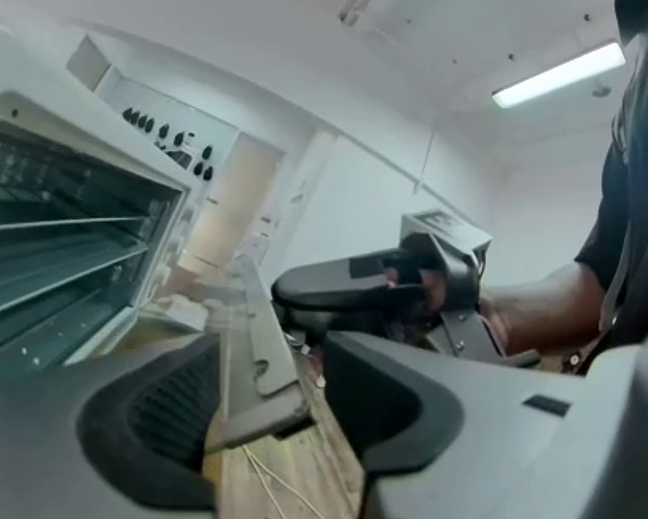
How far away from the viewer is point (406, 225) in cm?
21.5

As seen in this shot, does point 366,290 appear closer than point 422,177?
Yes

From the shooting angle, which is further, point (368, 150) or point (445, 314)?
point (368, 150)

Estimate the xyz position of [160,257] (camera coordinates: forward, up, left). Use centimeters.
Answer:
(32.0, -0.4, 25.3)

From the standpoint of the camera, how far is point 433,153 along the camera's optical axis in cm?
259.3

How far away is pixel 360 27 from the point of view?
1932mm

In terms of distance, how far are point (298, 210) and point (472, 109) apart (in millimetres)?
2388

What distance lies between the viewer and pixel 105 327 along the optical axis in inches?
10.07

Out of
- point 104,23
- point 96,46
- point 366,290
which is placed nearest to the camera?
point 366,290

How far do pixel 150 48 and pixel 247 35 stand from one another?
3.423 feet

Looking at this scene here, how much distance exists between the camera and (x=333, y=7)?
1.850 meters

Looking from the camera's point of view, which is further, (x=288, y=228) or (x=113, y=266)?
(x=288, y=228)

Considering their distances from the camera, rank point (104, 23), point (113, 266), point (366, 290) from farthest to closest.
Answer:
point (104, 23) > point (113, 266) > point (366, 290)

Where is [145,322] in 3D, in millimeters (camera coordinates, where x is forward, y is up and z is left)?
(349, -123, 304)

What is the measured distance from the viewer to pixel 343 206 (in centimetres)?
233.8

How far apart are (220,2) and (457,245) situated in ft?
10.083

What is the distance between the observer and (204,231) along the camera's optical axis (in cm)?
372.2

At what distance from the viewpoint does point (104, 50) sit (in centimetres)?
175.8

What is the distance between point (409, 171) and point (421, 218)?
8.553 feet

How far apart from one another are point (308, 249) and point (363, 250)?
0.598 meters

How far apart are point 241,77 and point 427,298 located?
2.435 metres

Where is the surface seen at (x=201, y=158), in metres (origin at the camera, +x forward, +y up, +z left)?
(3.375, 1.660, 1.995)

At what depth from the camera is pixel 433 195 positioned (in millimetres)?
2715
